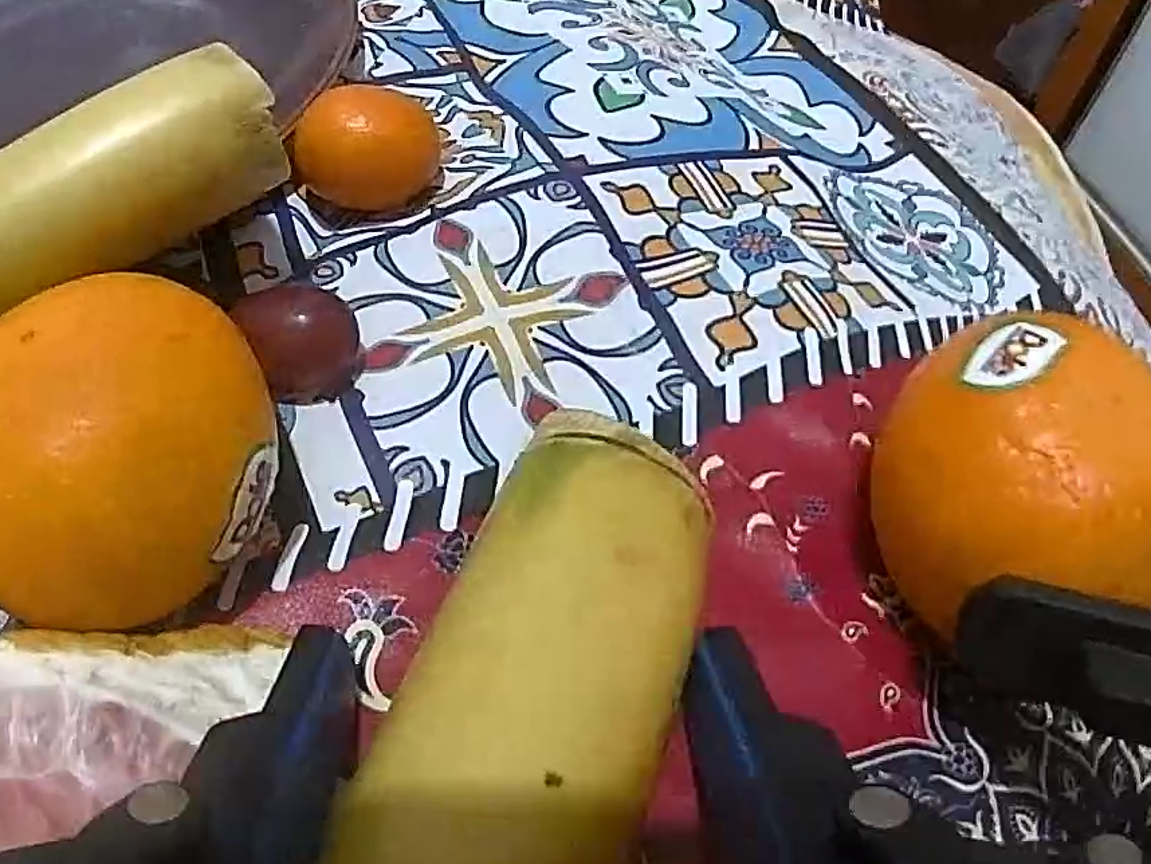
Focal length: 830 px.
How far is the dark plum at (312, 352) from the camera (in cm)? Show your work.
Actual size ≈ 2.4 cm
Edge pixels: (277, 285), (336, 398)
Size in the image = √((336 − 277)² + (398 − 285)²) = 127 px
Depth = focal length × actual size ÷ size in the image = 830 × 2.4 ÷ 127 = 15.7 cm
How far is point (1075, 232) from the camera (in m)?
0.26
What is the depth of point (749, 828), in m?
0.08
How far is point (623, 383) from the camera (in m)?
0.16
